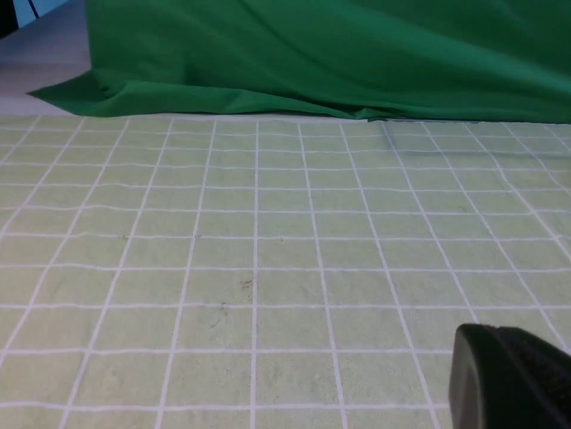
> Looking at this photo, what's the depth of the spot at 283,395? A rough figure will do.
About 29 centimetres.
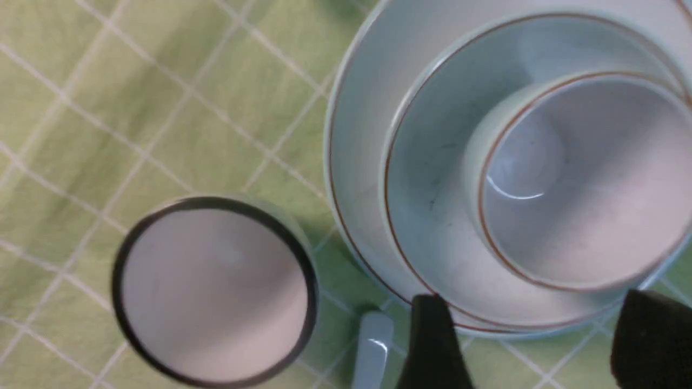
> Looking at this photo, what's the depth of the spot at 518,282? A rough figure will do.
About 22 centimetres.
